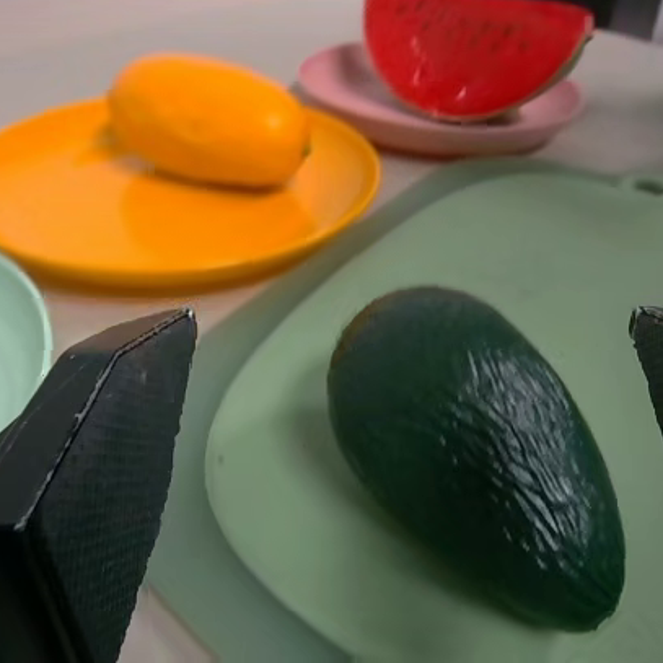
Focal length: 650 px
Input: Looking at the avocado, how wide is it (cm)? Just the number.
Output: 4.8
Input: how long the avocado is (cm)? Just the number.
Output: 8.4
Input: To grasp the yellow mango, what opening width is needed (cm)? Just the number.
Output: 6.0
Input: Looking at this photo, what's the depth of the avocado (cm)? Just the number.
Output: 13.7
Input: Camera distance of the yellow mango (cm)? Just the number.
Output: 30.5
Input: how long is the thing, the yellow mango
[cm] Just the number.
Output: 10.1
